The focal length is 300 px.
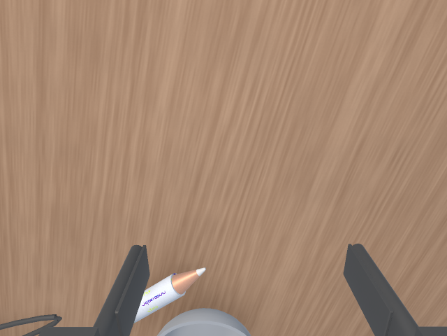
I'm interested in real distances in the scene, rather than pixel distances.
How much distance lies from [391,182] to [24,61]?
9.61 inches

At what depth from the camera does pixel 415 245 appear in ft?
0.733

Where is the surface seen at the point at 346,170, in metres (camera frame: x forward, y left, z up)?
(0.200, -0.082, -0.002)

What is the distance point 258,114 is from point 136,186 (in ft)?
0.315

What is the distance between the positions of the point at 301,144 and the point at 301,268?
4.02 inches

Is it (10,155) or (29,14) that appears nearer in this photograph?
(29,14)

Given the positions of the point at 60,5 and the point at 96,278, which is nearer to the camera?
the point at 60,5

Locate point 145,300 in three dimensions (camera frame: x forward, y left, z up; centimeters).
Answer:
(22.8, 6.0, -10.1)

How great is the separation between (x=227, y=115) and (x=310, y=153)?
6.0cm

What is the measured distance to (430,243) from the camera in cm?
22.2

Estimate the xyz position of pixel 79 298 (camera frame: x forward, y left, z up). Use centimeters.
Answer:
(24.8, 12.0, -10.9)

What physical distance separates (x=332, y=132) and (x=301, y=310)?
0.507 ft

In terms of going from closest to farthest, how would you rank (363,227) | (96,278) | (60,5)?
(60,5), (363,227), (96,278)

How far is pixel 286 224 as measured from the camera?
21.8 cm

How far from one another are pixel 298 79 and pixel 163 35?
0.082m

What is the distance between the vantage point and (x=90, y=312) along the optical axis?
25.4cm

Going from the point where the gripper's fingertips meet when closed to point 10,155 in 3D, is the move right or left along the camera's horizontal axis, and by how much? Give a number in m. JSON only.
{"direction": "left", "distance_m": 0.152}

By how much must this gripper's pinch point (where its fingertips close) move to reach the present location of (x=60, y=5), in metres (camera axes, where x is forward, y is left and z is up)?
(0.032, 0.100, 0.129)

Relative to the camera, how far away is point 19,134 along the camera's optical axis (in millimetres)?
193

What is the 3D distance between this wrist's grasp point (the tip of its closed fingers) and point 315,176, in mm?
94

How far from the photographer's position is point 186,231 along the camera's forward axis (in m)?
0.221

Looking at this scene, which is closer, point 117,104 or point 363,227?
point 117,104

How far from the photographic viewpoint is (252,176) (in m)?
0.203

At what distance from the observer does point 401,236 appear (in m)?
0.220

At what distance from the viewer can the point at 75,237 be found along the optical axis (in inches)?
8.82

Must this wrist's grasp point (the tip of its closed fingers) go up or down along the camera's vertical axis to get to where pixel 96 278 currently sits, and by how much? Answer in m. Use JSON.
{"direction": "down", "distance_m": 0.048}

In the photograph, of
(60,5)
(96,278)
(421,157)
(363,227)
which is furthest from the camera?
(96,278)
